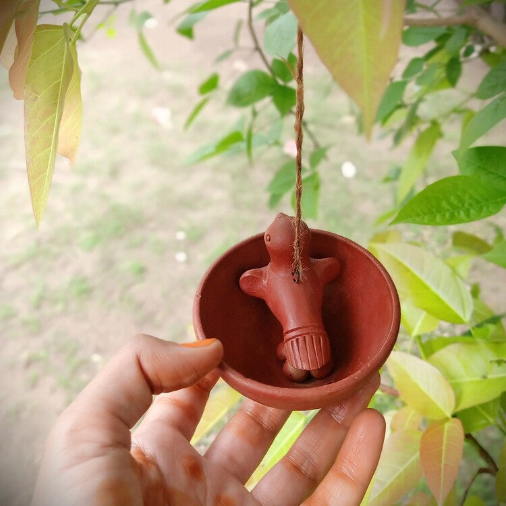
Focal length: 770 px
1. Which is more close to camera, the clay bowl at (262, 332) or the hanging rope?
The hanging rope, I think.
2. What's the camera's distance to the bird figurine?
Estimated at 0.322 m.
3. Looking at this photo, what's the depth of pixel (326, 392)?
Pixel (326, 392) sits about 0.292 m away.
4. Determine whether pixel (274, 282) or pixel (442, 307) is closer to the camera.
Pixel (274, 282).
